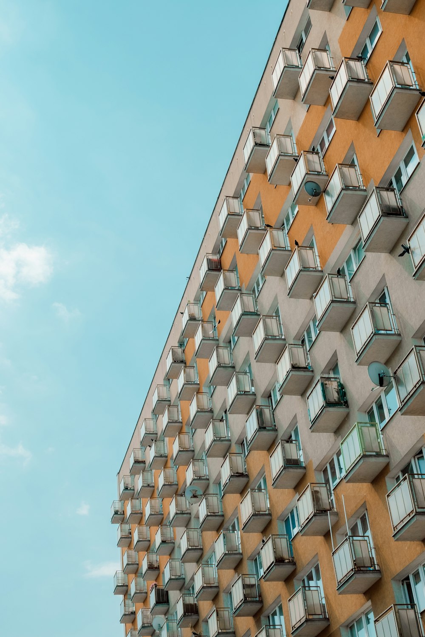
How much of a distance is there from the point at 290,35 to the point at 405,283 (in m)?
14.6

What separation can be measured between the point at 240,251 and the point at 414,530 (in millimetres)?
17723

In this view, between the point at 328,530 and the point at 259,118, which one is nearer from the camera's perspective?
the point at 328,530

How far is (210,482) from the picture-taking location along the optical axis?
40.8 meters

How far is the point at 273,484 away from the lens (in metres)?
29.4

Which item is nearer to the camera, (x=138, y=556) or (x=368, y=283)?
(x=368, y=283)

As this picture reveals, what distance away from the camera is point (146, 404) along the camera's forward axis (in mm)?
57219

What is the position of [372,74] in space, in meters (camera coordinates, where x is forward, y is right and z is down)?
(25.84, 5.19, -7.93)

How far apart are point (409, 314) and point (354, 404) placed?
4159 mm

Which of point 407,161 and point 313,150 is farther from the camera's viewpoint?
point 313,150

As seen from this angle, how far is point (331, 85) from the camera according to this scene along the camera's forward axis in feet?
91.5

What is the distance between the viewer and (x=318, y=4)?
2912 cm

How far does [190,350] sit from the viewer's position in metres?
47.1

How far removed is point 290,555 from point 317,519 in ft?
13.1

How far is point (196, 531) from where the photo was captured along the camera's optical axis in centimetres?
4097

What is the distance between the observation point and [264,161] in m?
35.2

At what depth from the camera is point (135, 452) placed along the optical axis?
182 feet

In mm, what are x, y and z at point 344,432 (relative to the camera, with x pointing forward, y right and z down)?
(26219, 4353, 3750)

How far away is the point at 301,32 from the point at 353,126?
7.75 metres

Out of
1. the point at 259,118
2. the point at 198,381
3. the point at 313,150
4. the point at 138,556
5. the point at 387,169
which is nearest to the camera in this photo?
the point at 387,169

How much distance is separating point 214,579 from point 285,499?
9.10 m

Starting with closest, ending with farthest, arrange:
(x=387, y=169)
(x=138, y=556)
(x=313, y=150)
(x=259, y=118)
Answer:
(x=387, y=169)
(x=313, y=150)
(x=259, y=118)
(x=138, y=556)

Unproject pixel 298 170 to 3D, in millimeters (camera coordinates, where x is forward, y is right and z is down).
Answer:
(29234, 3150, -5448)
